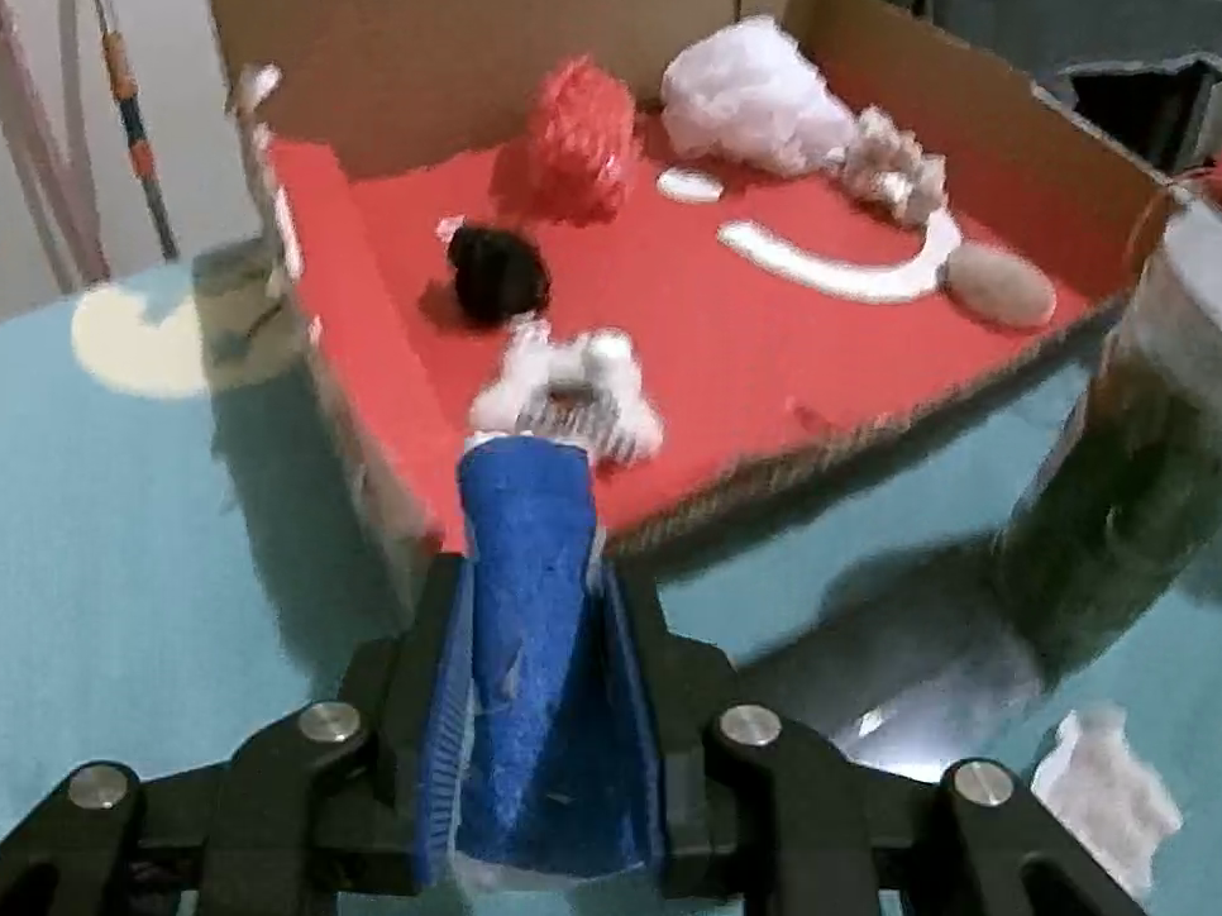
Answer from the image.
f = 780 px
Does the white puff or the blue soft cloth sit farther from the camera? Probably the white puff.
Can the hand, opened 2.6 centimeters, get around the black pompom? nope
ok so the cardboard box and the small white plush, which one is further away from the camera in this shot The cardboard box, it's more distant.
